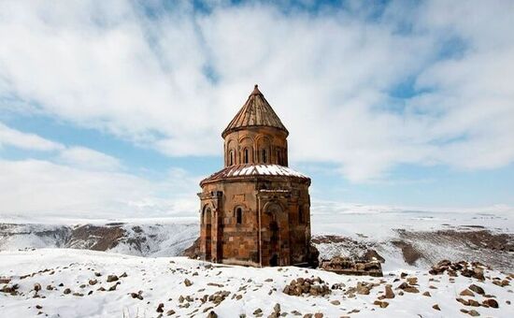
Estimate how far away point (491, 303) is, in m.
7.79
